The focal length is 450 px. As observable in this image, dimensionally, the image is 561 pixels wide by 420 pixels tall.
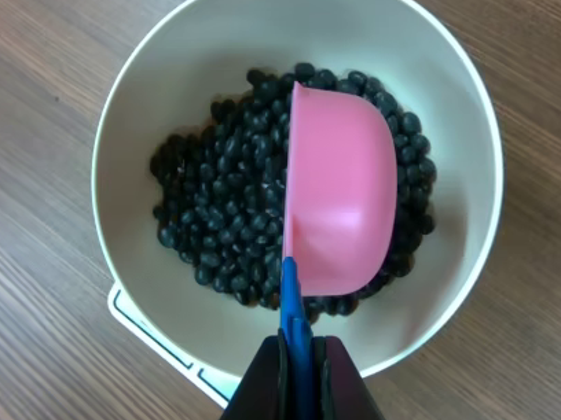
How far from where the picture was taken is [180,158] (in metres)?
0.230

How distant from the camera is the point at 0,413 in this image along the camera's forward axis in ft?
1.135

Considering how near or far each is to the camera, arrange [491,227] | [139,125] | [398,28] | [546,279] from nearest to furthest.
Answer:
1. [491,227]
2. [398,28]
3. [139,125]
4. [546,279]

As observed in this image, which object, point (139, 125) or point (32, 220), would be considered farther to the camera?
point (32, 220)

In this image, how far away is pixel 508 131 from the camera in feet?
0.800

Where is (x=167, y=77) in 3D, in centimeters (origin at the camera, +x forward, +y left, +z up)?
(20.8, 5.2, 6.2)

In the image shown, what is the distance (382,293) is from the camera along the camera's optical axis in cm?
21.3

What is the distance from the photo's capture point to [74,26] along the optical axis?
324mm

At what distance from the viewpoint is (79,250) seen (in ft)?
1.064

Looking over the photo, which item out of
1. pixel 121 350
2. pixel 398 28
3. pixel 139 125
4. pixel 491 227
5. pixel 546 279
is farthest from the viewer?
pixel 121 350

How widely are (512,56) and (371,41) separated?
10.1 centimetres

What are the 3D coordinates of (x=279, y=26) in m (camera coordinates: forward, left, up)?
(0.208, 0.000, 0.087)

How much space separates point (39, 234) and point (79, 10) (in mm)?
165

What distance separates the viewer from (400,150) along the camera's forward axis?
0.686 feet

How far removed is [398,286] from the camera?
207mm

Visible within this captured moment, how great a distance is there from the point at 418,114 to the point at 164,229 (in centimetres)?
13.5

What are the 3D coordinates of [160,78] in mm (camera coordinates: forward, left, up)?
(207, 55, 61)

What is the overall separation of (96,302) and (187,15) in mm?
217

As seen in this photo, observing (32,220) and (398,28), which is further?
(32,220)

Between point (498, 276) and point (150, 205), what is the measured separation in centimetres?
19.3

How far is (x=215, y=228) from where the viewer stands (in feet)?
0.759

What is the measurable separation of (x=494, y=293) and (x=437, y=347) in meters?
0.045

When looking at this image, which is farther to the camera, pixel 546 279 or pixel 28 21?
pixel 28 21
